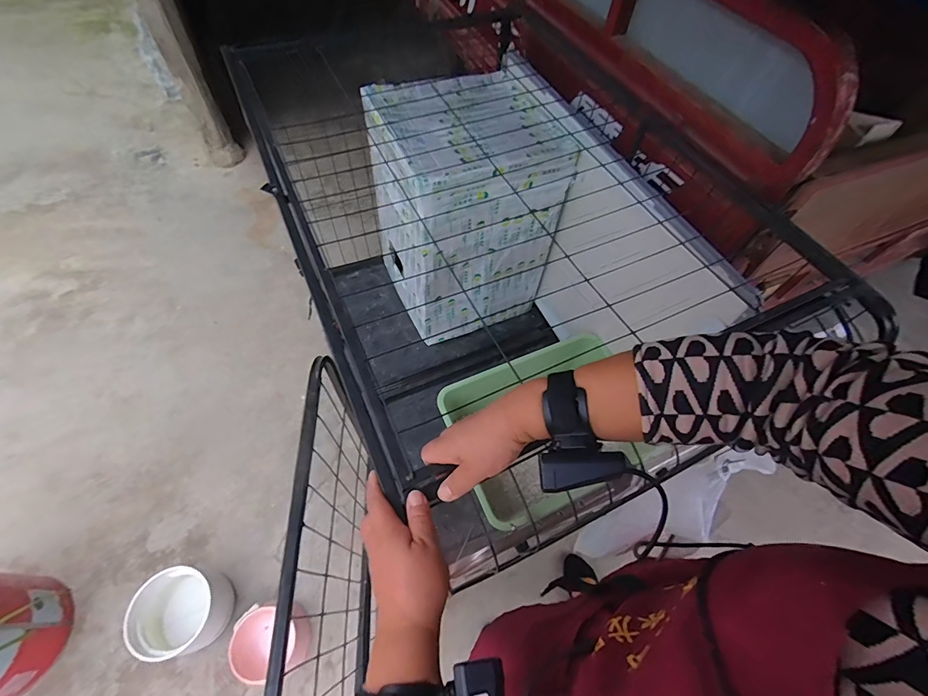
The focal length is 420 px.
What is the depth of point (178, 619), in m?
0.970
